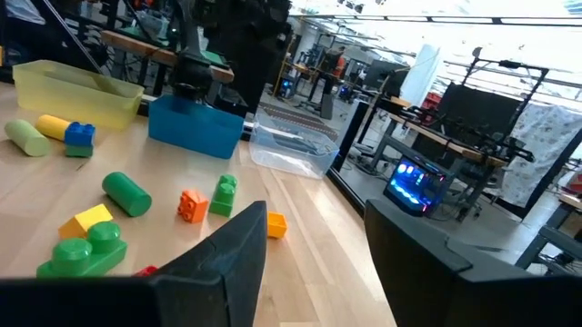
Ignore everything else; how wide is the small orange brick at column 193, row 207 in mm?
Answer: 35
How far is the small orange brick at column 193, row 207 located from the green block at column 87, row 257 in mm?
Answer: 140
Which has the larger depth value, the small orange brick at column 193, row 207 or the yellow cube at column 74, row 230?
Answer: small orange brick
